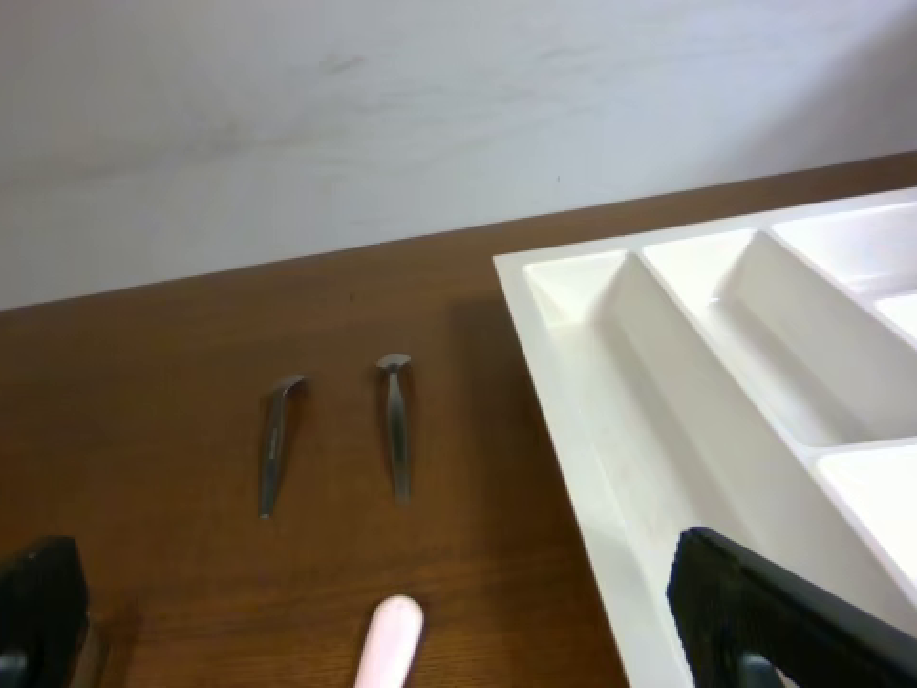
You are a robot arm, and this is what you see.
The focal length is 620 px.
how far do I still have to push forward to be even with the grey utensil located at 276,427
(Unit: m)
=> Around 0.261 m
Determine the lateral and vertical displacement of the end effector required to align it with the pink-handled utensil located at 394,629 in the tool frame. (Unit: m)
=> 0.005 m right; 0.146 m down
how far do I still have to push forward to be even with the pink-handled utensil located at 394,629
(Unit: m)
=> Around 0.108 m
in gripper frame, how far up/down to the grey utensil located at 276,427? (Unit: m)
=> 0.148 m down
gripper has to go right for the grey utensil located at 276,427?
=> No
